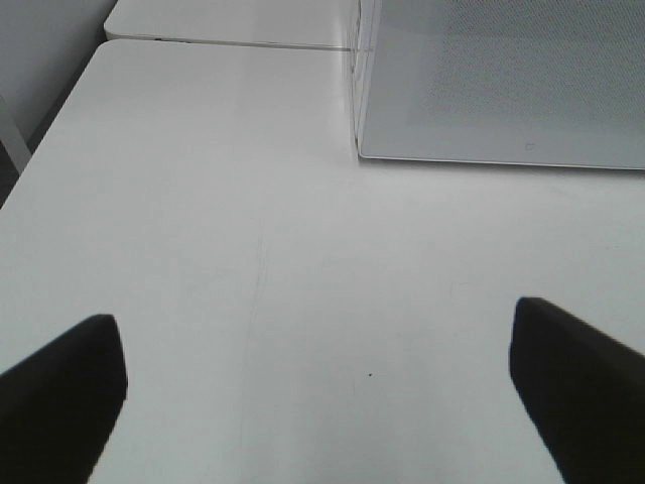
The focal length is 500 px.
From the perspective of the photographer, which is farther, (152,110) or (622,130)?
(152,110)

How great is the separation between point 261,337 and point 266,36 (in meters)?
0.481

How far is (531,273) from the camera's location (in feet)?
1.449

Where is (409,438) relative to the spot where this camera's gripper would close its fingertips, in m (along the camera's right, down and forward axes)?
(0.061, 0.117, 0.222)

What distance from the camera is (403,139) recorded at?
502mm

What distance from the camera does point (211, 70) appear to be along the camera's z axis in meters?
0.652

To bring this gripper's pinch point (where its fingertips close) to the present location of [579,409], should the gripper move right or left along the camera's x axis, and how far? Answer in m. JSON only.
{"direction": "right", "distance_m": 0.049}

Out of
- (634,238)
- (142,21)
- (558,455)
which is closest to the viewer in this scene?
(558,455)

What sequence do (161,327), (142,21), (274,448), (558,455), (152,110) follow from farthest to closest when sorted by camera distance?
(142,21) → (152,110) → (161,327) → (274,448) → (558,455)

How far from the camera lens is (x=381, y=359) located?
1.253ft

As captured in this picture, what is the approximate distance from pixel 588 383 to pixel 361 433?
0.279 meters

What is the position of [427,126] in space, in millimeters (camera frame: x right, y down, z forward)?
(105, -92, 488)

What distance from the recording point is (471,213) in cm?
48.9

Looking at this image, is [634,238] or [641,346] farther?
[634,238]

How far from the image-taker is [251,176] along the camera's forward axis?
1.693ft

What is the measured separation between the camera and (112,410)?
114mm

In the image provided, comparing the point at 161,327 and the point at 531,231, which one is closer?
the point at 161,327

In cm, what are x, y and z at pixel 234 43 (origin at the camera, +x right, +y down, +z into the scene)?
(-12.0, -24.5, 69.7)

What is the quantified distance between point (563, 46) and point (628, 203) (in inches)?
7.18

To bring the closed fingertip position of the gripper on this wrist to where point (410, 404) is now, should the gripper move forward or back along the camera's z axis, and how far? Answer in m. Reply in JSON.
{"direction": "forward", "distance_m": 0.238}

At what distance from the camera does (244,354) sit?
1.249 ft

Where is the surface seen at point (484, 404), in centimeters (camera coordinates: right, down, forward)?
(11.8, 13.3, 36.1)

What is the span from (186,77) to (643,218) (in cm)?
54.0

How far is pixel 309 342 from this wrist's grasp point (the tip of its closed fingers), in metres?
0.277

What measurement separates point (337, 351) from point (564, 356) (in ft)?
0.977

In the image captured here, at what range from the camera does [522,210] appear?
494mm

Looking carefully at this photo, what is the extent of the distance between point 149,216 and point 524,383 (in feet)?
1.369
